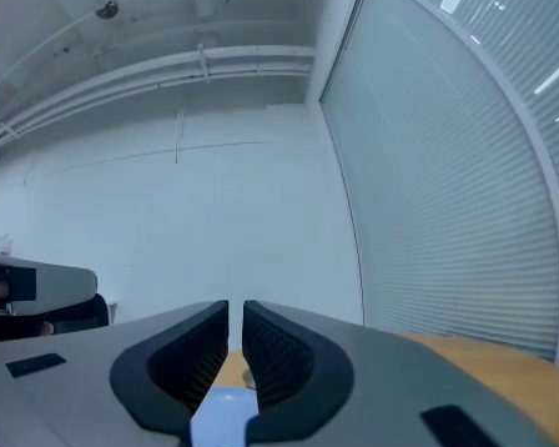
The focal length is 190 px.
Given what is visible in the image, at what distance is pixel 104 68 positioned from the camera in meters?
1.11

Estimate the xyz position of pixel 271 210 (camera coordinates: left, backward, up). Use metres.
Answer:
(0.061, -1.474, 0.101)

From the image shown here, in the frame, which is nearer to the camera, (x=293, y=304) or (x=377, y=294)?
(x=377, y=294)

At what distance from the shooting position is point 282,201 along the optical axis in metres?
1.50

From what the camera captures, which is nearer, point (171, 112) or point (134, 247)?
point (134, 247)

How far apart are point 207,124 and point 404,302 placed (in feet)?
6.58

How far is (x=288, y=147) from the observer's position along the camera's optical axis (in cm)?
162.2

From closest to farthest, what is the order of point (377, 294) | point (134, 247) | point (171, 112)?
point (377, 294) → point (134, 247) → point (171, 112)

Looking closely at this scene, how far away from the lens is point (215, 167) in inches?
58.78

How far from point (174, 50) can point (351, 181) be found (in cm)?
214.1

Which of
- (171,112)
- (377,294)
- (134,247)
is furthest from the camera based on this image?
(171,112)

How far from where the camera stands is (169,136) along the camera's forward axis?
59.01 inches

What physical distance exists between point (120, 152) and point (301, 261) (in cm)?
199.0

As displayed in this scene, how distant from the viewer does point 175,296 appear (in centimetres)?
124.2

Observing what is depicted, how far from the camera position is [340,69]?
3.550 ft

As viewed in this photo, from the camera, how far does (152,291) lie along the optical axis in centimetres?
121.9

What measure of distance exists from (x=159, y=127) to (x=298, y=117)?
1425 millimetres

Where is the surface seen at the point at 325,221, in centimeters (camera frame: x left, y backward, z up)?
(-36.0, -150.3, 1.3)

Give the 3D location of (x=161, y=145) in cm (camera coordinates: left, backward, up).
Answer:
(109.9, -146.8, 74.0)

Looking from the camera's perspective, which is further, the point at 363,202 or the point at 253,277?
the point at 253,277

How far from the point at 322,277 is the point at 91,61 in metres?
3.17

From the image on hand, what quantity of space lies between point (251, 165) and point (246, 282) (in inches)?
37.36

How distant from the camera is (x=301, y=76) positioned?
166.7cm
